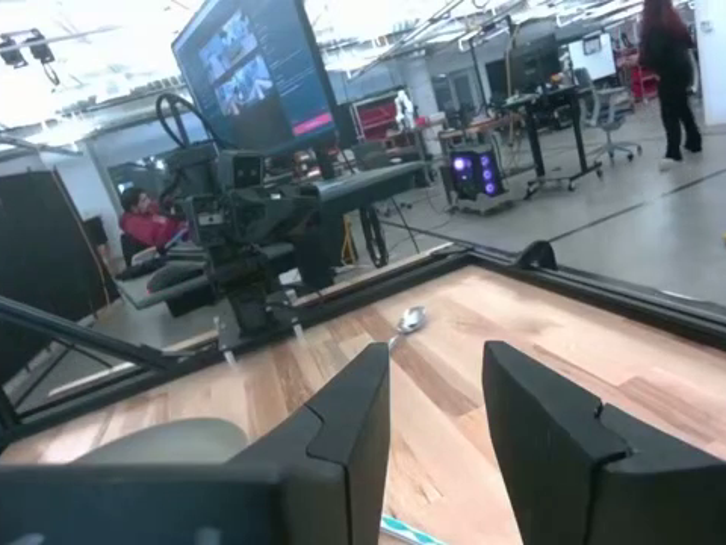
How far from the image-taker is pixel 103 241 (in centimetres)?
503.1

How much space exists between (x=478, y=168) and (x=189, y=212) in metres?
4.531

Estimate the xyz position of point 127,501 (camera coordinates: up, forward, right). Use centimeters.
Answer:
(-1.7, 3.7, -1.7)

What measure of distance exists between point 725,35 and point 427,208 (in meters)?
3.416

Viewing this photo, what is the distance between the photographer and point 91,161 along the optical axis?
4867 millimetres

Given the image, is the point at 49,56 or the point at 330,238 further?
the point at 49,56

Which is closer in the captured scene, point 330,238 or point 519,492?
point 519,492

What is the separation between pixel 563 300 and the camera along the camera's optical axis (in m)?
0.582

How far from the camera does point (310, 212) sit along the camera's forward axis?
1.935 ft

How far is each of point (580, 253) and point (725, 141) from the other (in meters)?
2.972

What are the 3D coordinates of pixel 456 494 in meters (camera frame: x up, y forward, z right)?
(-0.158, 0.345, 0.067)

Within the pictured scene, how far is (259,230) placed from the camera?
22.59 inches

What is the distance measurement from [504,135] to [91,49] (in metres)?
4.049

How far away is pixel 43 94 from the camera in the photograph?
4582 millimetres

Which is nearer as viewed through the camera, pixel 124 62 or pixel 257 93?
pixel 257 93

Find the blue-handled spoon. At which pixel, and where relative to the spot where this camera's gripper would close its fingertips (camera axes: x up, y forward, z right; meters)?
[413,320], offset (-0.045, 0.546, 0.052)

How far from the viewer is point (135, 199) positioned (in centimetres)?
468.8

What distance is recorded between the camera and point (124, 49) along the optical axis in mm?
4710
